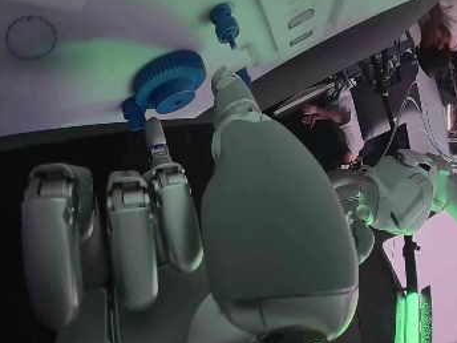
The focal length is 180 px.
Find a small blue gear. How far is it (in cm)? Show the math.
Location: (169, 81)
Endpoints: (135, 94), (205, 70)
Apparent size = √((205 − 135)² + (94 − 70)²) = 74 px
True size ≈ 5.5 cm
Depth = focal length × true size ÷ apparent size = 180 × 5.5 ÷ 74 = 13.4 cm
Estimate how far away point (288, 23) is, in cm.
11.3
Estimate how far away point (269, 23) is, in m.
0.107
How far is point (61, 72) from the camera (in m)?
0.077
